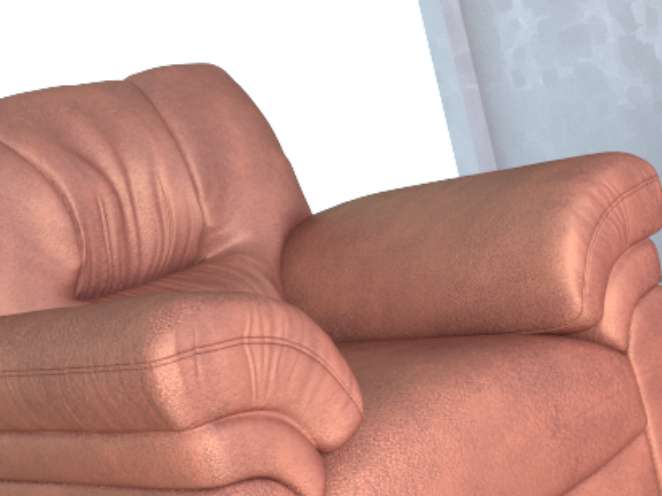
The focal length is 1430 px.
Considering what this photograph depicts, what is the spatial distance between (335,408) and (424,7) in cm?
335

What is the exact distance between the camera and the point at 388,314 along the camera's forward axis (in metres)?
2.18

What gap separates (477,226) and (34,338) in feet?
2.33

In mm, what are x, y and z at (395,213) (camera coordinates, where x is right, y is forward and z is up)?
(103, 2267, 55)

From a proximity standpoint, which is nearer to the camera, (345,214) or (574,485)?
(574,485)

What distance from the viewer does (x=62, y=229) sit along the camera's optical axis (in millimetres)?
2142

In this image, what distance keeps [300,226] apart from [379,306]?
1.12 ft

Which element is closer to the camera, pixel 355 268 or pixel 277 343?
pixel 277 343

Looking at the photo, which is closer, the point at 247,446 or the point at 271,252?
the point at 247,446

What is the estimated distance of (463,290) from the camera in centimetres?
207

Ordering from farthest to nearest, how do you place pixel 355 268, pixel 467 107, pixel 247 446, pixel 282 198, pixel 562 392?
pixel 467 107
pixel 282 198
pixel 355 268
pixel 562 392
pixel 247 446

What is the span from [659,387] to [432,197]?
1.51 ft

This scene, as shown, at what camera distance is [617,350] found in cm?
201

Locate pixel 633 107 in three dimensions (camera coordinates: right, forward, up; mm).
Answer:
(936, 4396, 435)

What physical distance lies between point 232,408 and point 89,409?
164mm

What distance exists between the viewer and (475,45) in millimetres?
4795

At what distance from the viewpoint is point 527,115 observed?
15.4 ft

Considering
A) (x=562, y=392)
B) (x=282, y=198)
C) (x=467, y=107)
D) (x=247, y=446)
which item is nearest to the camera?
(x=247, y=446)

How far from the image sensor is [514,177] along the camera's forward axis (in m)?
2.12

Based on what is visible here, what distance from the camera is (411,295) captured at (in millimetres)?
2143

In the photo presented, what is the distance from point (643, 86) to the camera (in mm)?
4353

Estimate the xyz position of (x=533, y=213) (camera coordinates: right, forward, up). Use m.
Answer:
(0.28, 2.00, 0.05)

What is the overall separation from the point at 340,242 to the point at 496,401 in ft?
1.92
